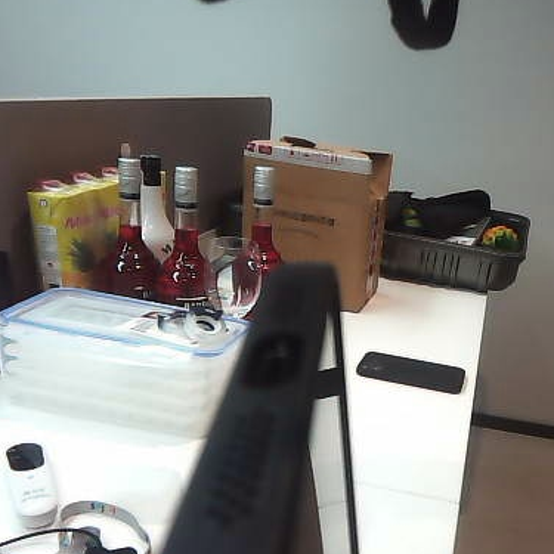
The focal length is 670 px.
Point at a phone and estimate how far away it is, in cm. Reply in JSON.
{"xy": [392, 368], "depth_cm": 105.4}
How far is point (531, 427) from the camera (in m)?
2.420
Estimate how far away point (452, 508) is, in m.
0.737
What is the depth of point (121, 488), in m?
0.675
